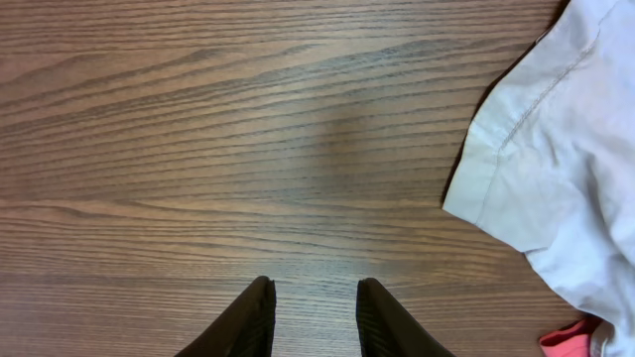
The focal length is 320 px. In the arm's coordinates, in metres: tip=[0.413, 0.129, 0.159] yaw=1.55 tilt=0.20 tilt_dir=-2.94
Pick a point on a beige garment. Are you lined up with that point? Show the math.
Beige garment: pixel (556, 149)
Going straight down, the gripper lands at: (325, 173)
Error right in the picture ≈ 0.155 m
Error up in the picture ≈ 0.025 m
Picture right, in the arm's axes = (cos(yaw), sin(yaw)) = (cos(1.55), sin(1.55)) = (0.021, 1.000)
Picture up, in the arm's axes = (-sin(yaw), cos(yaw)) = (-1.000, 0.021)
Move = error right × picture right + error up × picture up = 0.155 × (0.021, 1.000) + 0.025 × (-1.000, 0.021) = (-0.022, 0.156) m
Goal = tip + move = (0.413, 0.129) + (-0.022, 0.156) = (0.391, 0.285) m
Distance to move = √((-0.022)² + 0.156²) = 0.158 m
Lined up (within 0.02 m)? 0.158 ≥ 0.02, so no
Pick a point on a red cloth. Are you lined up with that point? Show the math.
Red cloth: pixel (571, 338)
Going straight down, the gripper lands at: (325, 173)
Error right in the picture ≈ 0.202 m
Error up in the picture ≈ -0.133 m
Picture right, in the arm's axes = (cos(yaw), sin(yaw)) = (cos(1.55), sin(1.55)) = (0.021, 1.000)
Picture up, in the arm's axes = (-sin(yaw), cos(yaw)) = (-1.000, 0.021)
Move = error right × picture right + error up × picture up = 0.202 × (0.021, 1.000) + (-0.133) × (-1.000, 0.021) = (0.137, 0.199) m
Goal = tip + move = (0.413, 0.129) + (0.137, 0.199) = (0.550, 0.328) m
Distance to move = √(0.137² + 0.199²) = 0.242 m
Lined up (within 0.02 m)? 0.242 ≥ 0.02, so no
